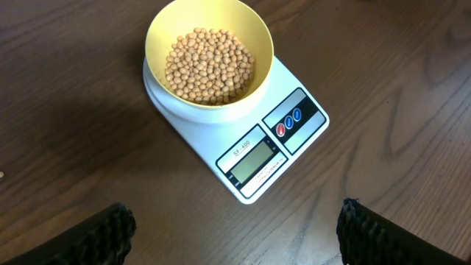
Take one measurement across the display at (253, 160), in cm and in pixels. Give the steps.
Physical size ≈ 5.1 cm
Edge pixels: (235, 178), (268, 147)
Apparent size = sqrt((268 - 235)^2 + (178 - 147)^2) = 45 px
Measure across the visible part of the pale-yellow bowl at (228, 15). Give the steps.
Physical size ≈ 11.9 cm
Edge pixels: (146, 54), (273, 54)
Apparent size = 273 - 146 = 127 px
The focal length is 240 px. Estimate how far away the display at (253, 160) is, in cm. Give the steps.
Distance = focal length * physical size / apparent size = 240 * 5.1 / 45 = 27.2 cm
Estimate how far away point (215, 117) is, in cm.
25.2
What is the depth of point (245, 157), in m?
0.267
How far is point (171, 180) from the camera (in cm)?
26.8
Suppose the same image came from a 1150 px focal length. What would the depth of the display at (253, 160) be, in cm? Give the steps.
Distance = focal length * physical size / apparent size = 1150 * 5.1 / 45 = 130.3 cm
